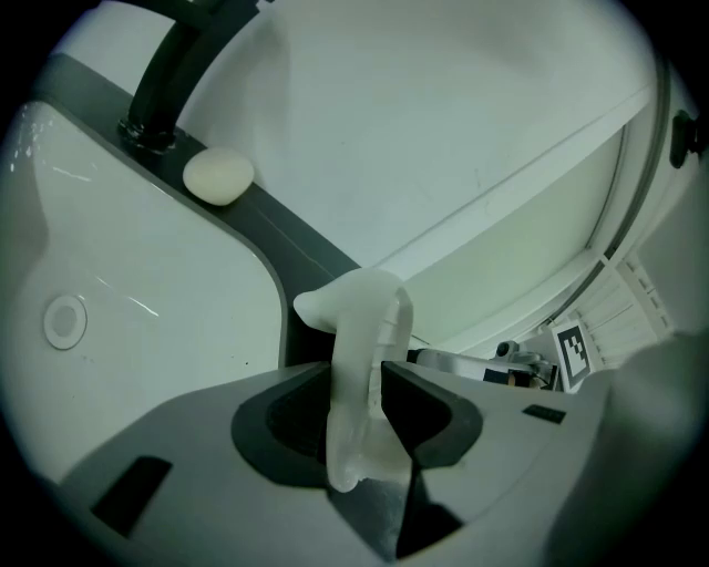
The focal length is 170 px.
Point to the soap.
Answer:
(217,174)

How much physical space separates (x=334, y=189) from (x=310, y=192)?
3.1 centimetres

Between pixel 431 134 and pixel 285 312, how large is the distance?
0.27 m

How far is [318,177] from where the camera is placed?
192 mm

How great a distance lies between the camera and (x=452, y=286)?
0.77 metres

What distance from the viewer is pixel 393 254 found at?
315 millimetres

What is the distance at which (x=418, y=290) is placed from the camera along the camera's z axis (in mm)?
739

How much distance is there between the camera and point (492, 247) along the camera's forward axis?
586 mm

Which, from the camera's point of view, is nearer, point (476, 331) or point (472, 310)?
point (472, 310)

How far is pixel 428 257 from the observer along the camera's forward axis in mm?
336

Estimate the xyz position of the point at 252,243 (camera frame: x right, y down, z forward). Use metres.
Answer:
(-0.100, -0.038, 0.143)

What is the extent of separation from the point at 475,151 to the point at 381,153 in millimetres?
150

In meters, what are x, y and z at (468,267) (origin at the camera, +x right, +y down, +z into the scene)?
(0.501, -0.067, 0.668)

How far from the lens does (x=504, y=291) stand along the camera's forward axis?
3.283 ft

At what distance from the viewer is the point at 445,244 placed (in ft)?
1.03

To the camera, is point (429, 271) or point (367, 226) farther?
point (429, 271)

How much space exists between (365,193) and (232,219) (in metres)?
0.17

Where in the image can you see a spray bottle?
[361,356]

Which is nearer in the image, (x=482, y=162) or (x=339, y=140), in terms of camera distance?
(x=339, y=140)
